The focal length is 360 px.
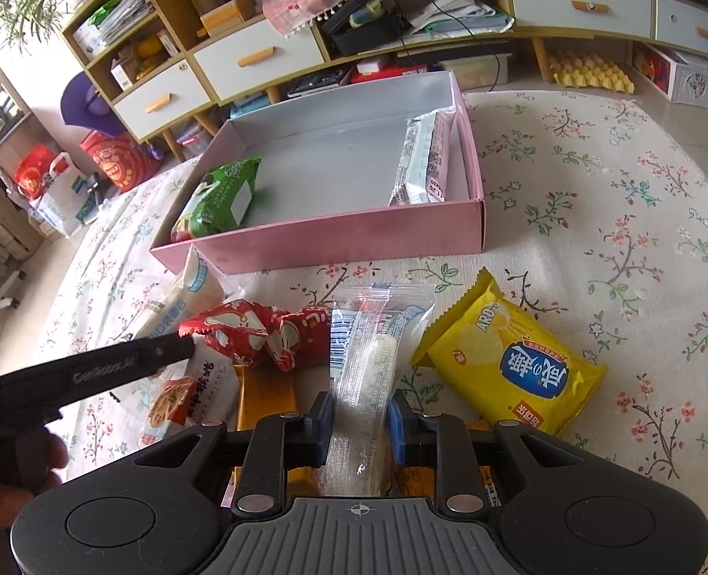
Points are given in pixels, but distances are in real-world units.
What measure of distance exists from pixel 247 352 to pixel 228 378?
3.5 cm

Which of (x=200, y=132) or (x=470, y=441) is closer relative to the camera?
(x=470, y=441)

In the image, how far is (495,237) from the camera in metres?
0.223

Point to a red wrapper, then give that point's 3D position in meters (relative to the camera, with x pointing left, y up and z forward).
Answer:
(259, 333), at (0.047, -0.022, 0.171)

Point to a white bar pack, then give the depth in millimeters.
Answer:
(421,160), 239 millimeters

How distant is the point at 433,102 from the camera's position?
1.049ft

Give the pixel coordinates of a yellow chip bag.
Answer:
(514, 365)

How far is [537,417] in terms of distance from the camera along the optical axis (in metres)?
0.137

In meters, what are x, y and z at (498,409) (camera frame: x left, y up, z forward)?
(-0.066, -0.055, 0.146)

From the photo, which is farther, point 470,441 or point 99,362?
point 99,362

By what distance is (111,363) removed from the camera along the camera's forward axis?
0.430ft

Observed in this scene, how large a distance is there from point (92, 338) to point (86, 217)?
157.0 centimetres

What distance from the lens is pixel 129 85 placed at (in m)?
0.911

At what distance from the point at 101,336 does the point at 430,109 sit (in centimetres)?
40.6

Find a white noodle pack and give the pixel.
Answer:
[189, 395]

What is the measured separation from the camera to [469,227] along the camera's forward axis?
0.201m

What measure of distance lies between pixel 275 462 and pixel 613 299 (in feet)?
0.658

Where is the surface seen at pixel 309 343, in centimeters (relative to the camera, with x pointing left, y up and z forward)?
(2.4, -3.0, 19.1)

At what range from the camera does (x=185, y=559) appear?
3.7 cm

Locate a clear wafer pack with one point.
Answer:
(365, 371)

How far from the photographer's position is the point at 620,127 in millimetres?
249

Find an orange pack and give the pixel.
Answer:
(264, 403)

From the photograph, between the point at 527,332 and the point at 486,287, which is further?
the point at 486,287
